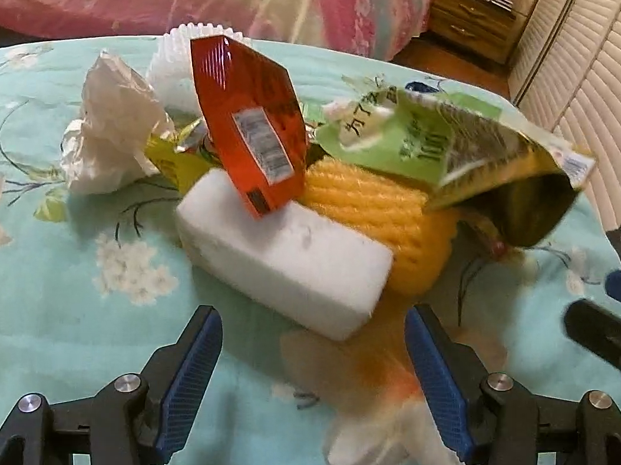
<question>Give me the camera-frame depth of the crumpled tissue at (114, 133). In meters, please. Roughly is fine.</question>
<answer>0.16 meters</answer>
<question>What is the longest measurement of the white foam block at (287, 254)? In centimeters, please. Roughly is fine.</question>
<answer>8 centimeters</answer>
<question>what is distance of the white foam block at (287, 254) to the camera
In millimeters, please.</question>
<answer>128 millimeters</answer>
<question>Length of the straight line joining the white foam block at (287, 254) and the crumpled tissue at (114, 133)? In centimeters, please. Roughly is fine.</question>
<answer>11 centimeters</answer>
